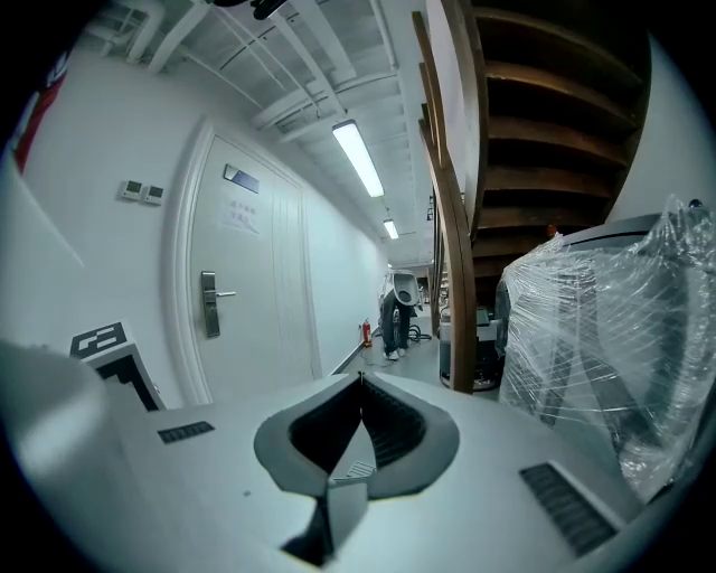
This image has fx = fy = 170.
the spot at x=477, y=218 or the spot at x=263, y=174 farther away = the spot at x=263, y=174
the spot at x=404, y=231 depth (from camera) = 4.98m
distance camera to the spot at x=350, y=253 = 3.06m
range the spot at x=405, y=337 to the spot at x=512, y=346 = 2.22m
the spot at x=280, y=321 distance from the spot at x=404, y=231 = 4.65m
